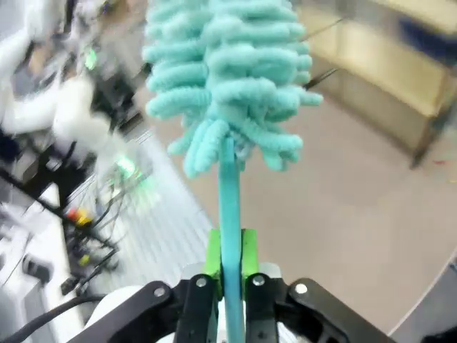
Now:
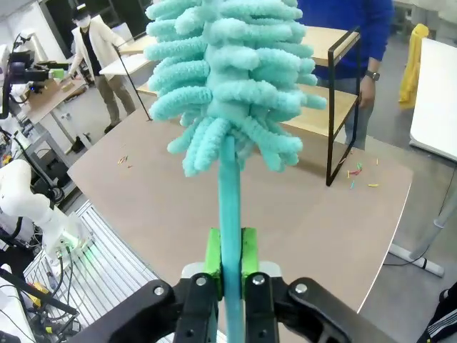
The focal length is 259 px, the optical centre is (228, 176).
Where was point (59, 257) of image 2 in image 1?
[110, 185]
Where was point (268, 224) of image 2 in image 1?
[343, 195]
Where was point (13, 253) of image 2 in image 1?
[64, 172]
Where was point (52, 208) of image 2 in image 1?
[111, 132]
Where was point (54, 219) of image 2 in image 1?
[110, 146]
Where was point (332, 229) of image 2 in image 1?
[407, 218]
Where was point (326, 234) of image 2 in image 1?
[400, 222]
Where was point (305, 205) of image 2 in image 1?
[386, 184]
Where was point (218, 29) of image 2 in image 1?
moved
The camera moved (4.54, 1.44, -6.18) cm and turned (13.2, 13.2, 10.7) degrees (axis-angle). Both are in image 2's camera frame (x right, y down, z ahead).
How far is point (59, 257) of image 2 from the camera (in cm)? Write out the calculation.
Match in image 1: (110, 185)
Lens distortion: too large to triangulate
Depth: about 82.4 cm
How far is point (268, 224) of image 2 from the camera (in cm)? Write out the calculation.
Match in image 1: (343, 195)
Lens distortion: too large to triangulate
Depth: about 61.5 cm
